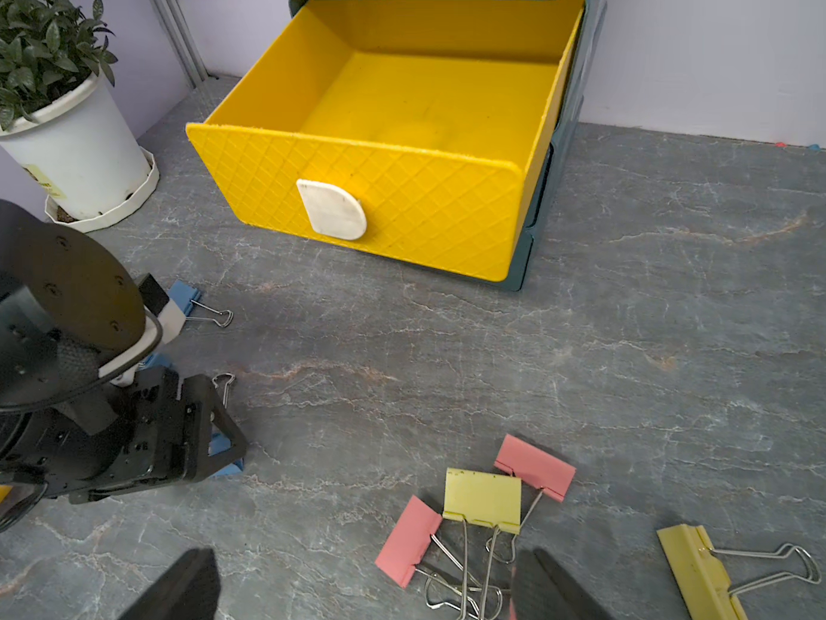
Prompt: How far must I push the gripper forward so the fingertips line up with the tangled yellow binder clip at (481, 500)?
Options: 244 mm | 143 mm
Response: 143 mm

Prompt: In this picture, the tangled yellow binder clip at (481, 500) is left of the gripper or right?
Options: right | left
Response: right

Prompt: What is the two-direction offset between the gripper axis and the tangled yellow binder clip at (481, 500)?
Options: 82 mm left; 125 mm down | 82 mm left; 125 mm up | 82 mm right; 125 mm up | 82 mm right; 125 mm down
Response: 82 mm right; 125 mm down

